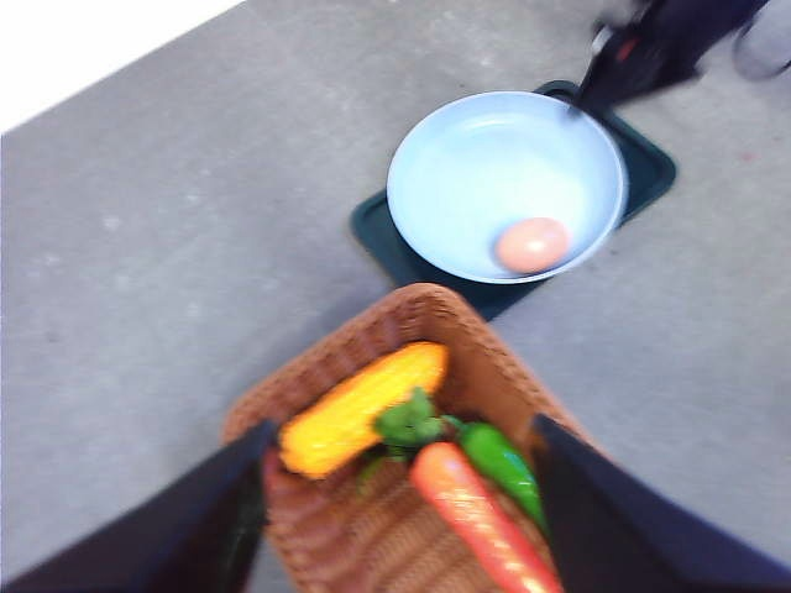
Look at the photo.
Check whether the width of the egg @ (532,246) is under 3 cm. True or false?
false

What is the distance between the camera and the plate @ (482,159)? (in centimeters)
54.5 cm

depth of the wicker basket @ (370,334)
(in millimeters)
418 mm

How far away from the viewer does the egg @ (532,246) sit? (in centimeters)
47.1 cm

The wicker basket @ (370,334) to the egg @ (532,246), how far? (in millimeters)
158 mm

